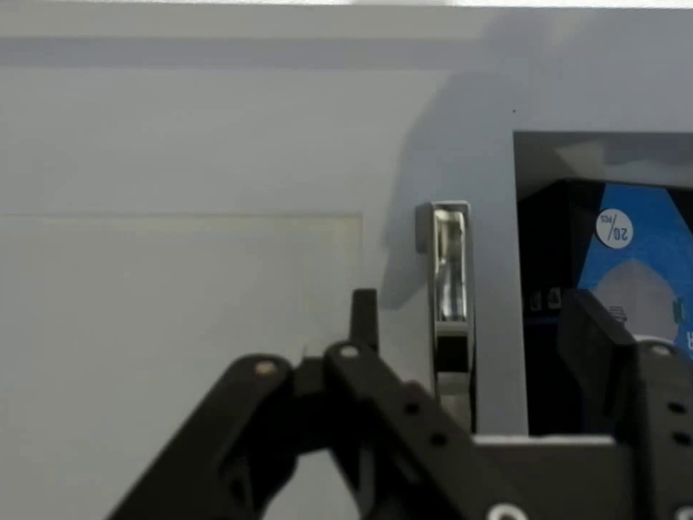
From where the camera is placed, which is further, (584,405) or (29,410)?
(584,405)

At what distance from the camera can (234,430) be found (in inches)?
3.79

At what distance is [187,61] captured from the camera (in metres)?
0.21

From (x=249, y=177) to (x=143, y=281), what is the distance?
5.1 cm

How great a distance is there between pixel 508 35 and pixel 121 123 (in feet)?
0.51

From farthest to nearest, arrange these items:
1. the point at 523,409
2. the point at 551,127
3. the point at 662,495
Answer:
the point at 551,127
the point at 523,409
the point at 662,495

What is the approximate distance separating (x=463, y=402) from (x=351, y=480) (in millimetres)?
54

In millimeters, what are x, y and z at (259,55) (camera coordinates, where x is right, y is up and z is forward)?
(-33, 79, 207)

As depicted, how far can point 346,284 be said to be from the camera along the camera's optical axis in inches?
7.16

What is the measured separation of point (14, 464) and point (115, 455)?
3.2 centimetres

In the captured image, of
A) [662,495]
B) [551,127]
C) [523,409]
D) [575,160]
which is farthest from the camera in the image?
[575,160]

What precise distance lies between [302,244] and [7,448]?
117mm

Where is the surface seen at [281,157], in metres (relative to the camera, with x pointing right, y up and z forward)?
(-0.023, 0.036, 0.190)

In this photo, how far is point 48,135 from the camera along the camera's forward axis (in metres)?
0.20

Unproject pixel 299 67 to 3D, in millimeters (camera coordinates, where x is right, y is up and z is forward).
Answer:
(-18, 74, 204)

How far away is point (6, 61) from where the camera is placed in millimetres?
213

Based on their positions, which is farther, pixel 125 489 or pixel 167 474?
pixel 125 489

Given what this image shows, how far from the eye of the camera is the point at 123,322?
0.602 feet

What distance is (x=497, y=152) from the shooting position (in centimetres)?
18.7

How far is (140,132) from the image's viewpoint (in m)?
0.19

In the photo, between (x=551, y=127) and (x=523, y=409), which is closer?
(x=523, y=409)

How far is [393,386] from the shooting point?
0.336 feet

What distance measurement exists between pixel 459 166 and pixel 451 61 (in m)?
0.06
